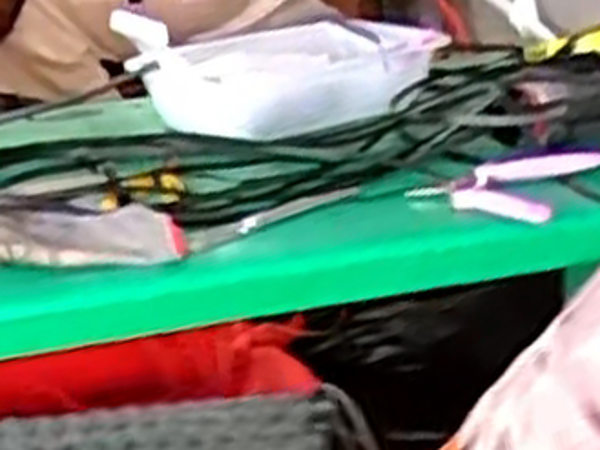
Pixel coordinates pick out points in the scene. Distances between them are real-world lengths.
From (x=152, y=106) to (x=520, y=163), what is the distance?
14.92 inches

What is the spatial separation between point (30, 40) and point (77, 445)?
6.114ft

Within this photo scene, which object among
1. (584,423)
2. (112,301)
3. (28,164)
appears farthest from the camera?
(28,164)

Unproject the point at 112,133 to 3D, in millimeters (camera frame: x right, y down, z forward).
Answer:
(-181, -88, 1285)

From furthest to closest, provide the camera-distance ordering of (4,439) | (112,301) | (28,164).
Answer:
(28,164) → (112,301) → (4,439)

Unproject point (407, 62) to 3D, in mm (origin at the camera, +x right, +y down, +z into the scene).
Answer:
(107, -162, 1347)

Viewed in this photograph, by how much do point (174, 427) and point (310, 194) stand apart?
38.5 centimetres

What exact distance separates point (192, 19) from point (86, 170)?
1.634m

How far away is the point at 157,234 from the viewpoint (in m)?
1.000

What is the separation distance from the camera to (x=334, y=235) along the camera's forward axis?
1007 mm

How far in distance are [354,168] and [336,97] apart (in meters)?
0.195

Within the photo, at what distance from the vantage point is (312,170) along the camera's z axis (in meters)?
1.142

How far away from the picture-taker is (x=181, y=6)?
2.705 m

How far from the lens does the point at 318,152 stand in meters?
1.179

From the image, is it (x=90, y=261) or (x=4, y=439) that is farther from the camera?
(x=90, y=261)

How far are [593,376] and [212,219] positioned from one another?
0.798m

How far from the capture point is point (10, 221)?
3.318 ft

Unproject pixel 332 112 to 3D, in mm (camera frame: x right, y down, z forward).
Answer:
(32, -111, 1312)

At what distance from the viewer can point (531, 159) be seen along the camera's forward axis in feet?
3.665

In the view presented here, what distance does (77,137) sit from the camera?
1277 millimetres

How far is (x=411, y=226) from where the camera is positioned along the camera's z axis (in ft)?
3.330

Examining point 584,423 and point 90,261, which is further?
point 90,261

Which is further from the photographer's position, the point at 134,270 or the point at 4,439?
the point at 134,270
